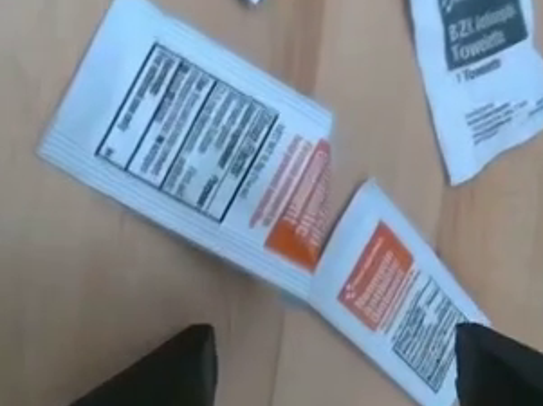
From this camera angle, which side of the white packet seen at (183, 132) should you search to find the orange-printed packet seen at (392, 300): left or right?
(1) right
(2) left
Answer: 1
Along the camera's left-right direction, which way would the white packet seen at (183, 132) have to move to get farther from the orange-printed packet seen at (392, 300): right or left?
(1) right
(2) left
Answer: 2
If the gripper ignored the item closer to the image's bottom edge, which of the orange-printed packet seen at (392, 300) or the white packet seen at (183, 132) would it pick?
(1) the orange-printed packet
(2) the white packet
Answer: 2
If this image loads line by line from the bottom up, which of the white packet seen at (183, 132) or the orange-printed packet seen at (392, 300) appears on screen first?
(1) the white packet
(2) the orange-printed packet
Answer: 2
